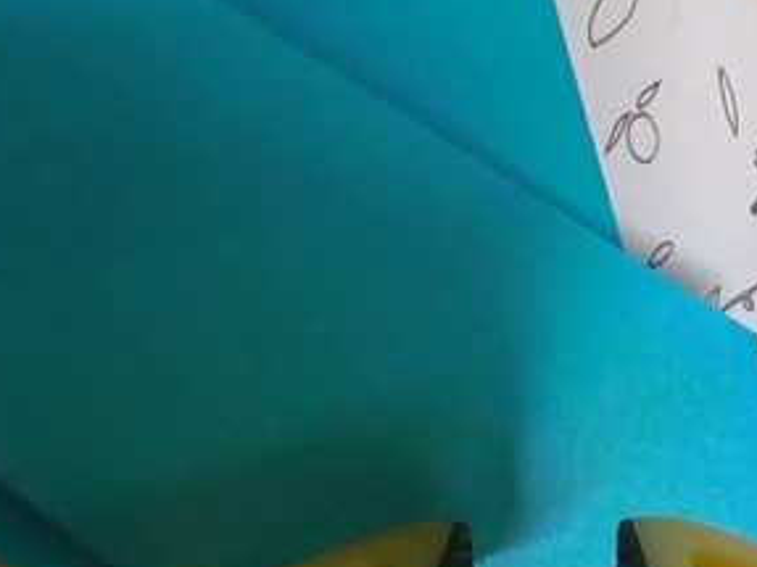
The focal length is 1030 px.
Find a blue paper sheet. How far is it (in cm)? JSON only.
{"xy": [246, 328], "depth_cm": 7.5}
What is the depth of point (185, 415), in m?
0.074
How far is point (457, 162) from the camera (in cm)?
8.5
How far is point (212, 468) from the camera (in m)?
0.076
